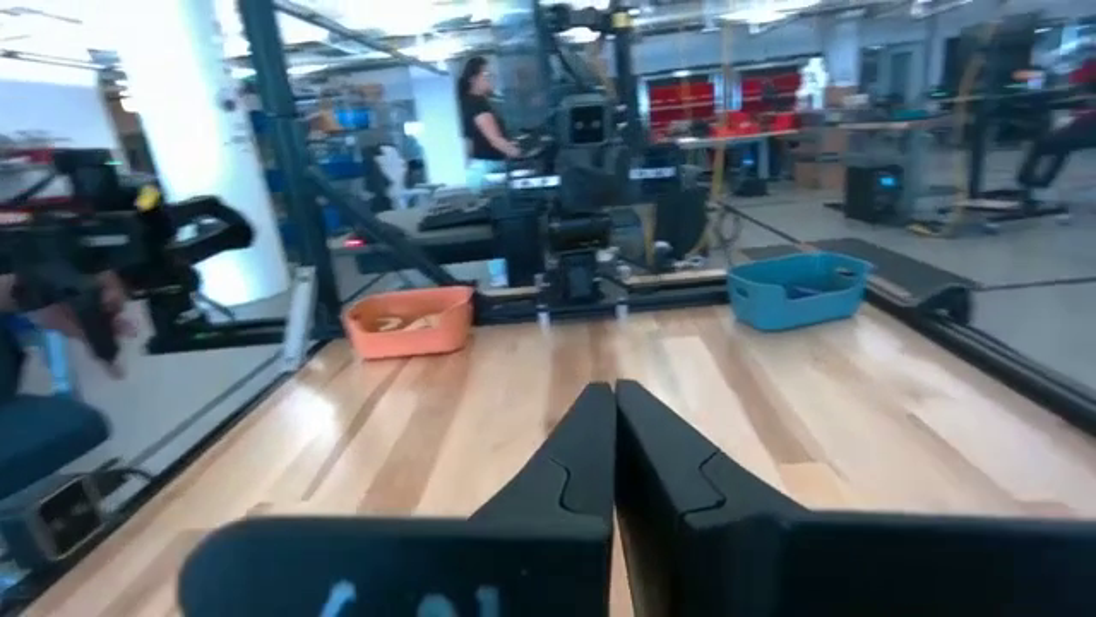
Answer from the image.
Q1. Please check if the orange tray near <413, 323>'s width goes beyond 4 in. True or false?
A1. true

